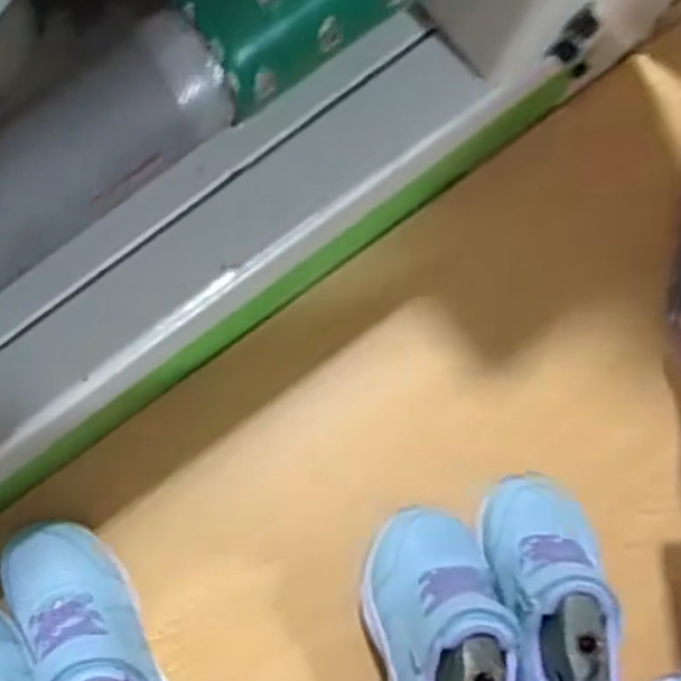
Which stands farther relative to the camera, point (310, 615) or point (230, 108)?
point (310, 615)

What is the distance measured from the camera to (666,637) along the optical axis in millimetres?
600

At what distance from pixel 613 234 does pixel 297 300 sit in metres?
0.21

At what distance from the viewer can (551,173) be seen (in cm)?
65.3

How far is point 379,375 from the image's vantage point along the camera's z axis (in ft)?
2.04

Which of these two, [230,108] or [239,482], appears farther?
[239,482]

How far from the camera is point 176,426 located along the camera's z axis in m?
0.60

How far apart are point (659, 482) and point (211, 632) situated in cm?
30.7

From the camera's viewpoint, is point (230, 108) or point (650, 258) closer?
point (230, 108)

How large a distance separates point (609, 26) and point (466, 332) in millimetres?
198

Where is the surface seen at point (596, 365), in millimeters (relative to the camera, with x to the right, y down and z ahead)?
(162, 21, 630)

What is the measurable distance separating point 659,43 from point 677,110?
0.05 m

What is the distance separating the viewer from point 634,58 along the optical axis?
0.69m

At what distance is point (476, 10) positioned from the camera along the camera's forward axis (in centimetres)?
51.7

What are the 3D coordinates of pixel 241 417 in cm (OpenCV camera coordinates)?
(-6.7, 5.3, 60.5)

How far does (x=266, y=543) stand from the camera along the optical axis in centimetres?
59.0

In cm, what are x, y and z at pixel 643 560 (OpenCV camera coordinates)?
(19.2, 14.5, 60.9)

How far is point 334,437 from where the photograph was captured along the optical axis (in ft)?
2.00

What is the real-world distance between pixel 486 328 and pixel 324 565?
18.9 cm

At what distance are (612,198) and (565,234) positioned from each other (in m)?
0.04

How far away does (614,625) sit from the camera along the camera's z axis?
0.51m

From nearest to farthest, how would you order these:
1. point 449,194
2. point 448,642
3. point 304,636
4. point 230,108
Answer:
point 230,108
point 448,642
point 304,636
point 449,194

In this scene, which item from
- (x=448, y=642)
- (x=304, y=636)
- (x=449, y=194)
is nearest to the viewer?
(x=448, y=642)
